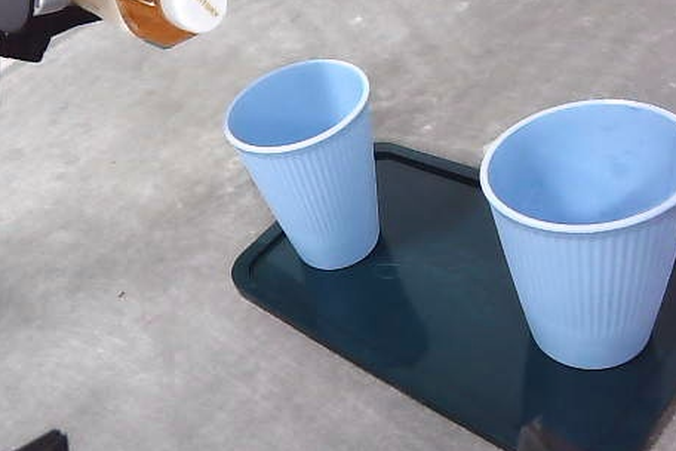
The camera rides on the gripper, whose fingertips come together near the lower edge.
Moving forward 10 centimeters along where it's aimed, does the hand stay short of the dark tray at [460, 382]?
Yes.

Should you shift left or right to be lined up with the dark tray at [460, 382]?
Right.

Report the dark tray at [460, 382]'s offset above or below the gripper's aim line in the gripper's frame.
Down by 9.9 centimeters.

